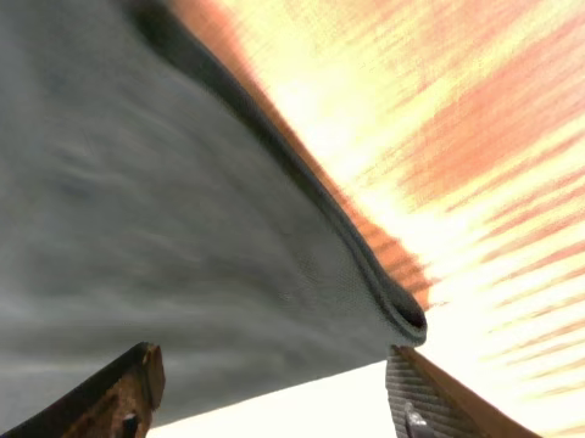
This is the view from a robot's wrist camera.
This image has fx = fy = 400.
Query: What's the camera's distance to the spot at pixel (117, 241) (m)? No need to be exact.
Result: Roughly 0.16 m from the viewpoint.
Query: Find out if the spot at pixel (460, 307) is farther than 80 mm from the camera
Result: yes
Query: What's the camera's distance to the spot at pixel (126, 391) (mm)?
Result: I'd estimate 74 mm.
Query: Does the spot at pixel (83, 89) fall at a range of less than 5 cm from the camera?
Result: no
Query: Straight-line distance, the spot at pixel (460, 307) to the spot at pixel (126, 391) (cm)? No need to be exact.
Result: Close to 10 cm.
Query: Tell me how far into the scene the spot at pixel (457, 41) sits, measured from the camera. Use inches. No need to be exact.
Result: Maybe 4 in.
